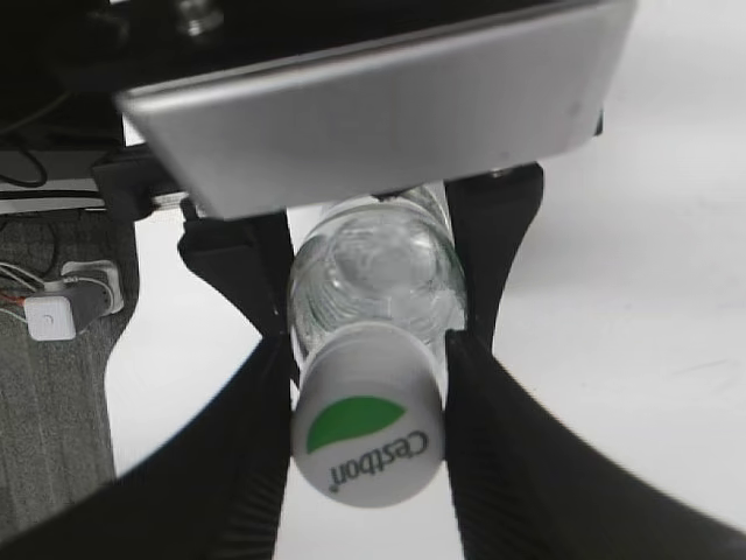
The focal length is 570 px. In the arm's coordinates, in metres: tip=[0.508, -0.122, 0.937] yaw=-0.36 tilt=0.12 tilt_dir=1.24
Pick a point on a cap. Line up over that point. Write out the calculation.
Cap: at (366, 443)
Where the gripper would land: (370, 378)
Error right in the picture ~ -0.001 m
Error up in the picture ~ -0.004 m
Picture right, in the arm's axes = (cos(yaw), sin(yaw)) = (cos(-0.36), sin(-0.36)) = (0.936, -0.352)
Picture up, in the arm's axes = (-sin(yaw), cos(yaw)) = (0.352, 0.936)
Move = error right * picture right + error up * picture up = -0.001 * (0.936, -0.352) + (-0.004) * (0.352, 0.936) = (-0.002, -0.003) m
Target = tip + move = (0.508, -0.122) + (-0.002, -0.003) = (0.506, -0.125) m
Length of the move = sqrt((-0.002)**2 + (-0.003)**2) = 0.004 m
Lined up before the move (within 0.02 m)? 0.004 < 0.02, so yes
